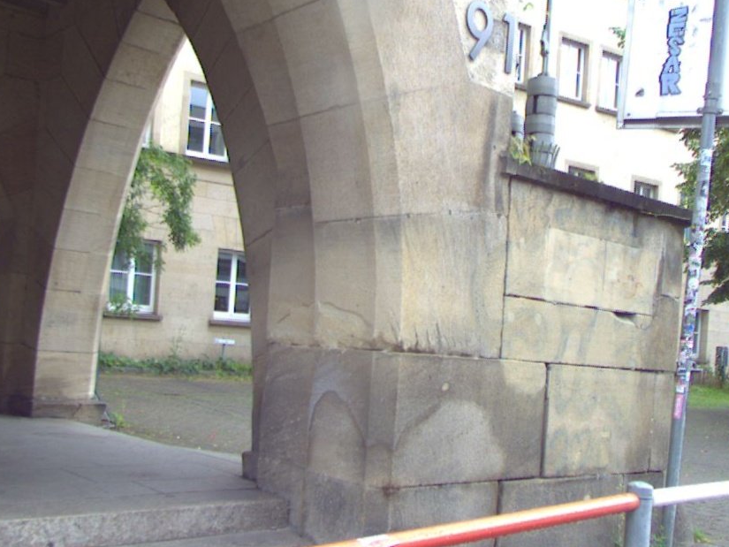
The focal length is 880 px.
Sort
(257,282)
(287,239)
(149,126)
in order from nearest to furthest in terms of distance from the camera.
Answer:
1. (287,239)
2. (257,282)
3. (149,126)

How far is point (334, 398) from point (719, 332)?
99.7 ft

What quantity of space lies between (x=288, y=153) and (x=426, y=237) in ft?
3.51

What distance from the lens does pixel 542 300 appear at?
481 centimetres

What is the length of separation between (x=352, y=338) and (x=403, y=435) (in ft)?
1.74

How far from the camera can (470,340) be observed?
14.5ft

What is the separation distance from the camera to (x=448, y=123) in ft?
14.2

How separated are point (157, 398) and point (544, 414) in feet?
31.6

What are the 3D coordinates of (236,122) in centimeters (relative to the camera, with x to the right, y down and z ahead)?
(-82, -92, 560)

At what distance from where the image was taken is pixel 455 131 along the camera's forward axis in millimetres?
4381

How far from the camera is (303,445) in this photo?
4546 mm

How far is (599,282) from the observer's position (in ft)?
16.9

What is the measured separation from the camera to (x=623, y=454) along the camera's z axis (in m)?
5.33

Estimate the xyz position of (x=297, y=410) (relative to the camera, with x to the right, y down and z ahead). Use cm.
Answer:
(-36, 70, 459)

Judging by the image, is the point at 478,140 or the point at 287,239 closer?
the point at 478,140

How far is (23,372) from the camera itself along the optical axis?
7794 millimetres

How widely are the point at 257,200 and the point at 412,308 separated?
5.19ft

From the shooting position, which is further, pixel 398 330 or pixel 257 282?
pixel 257 282

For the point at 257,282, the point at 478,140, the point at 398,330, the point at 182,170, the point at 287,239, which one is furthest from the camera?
the point at 182,170

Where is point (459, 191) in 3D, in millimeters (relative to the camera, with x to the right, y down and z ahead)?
(464, -385, 4380)

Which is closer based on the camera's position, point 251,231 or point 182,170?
point 251,231

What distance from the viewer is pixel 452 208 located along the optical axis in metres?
4.32

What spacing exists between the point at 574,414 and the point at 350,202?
1850mm
